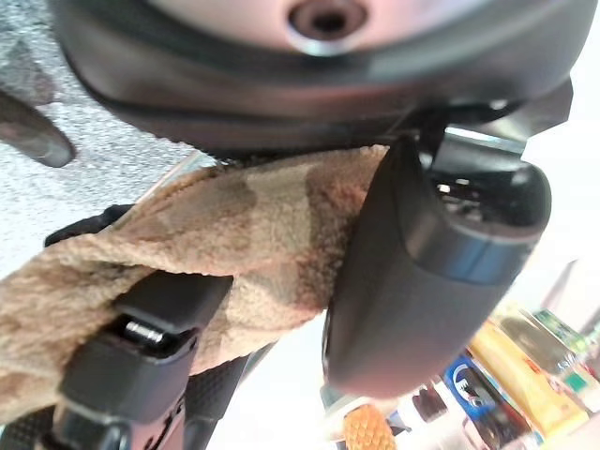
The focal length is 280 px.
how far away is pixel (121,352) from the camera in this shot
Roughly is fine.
7 cm, roughly.

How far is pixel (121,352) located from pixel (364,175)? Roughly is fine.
They're about 7 cm apart.

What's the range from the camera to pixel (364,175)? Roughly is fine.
The camera is 7 cm from pixel (364,175).

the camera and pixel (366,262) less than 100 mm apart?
yes

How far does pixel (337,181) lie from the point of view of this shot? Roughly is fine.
It's 7 cm away.

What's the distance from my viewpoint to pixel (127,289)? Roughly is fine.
The camera is 7 cm from pixel (127,289).

